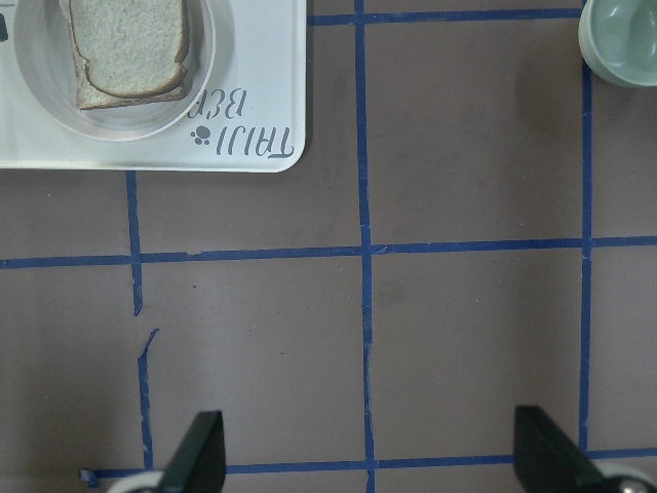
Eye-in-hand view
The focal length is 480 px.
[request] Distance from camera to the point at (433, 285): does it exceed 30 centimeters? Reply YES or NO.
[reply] YES
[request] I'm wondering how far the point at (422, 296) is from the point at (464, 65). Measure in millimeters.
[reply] 245 millimeters
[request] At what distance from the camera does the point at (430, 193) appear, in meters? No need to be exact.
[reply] 0.51 meters
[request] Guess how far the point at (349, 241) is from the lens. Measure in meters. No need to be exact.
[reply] 0.51 meters
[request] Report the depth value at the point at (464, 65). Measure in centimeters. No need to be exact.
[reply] 49 centimeters
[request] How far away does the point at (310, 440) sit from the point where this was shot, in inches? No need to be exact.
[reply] 21 inches
